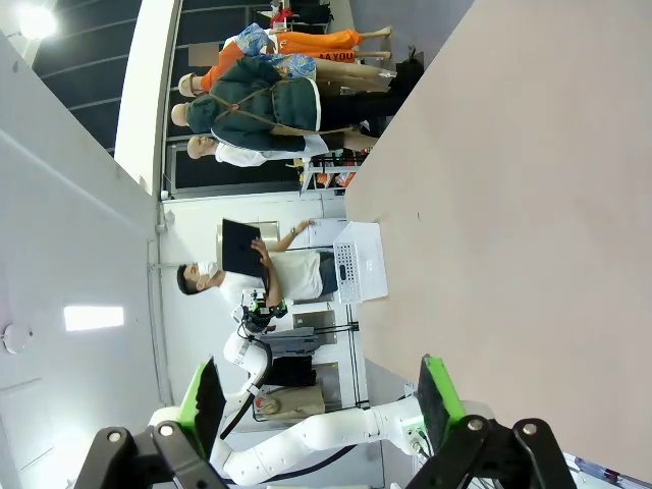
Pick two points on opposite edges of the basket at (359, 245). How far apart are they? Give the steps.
Physical size ≈ 19.5 cm
Edges: (354, 223), (364, 299)
Size in pixels = √((364 - 354)² + (299 - 223)²) = 77 px
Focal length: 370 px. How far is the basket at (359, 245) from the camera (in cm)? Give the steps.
Distance from the camera = focal length × physical size / size in pixels = 370 × 19.5 / 77 = 93.7 cm
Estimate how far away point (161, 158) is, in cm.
401.2
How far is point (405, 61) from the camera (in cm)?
235.9
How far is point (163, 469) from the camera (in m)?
0.095
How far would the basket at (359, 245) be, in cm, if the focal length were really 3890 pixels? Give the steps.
Distance from the camera = focal length × physical size / size in pixels = 3890 × 19.5 / 77 = 985.1 cm
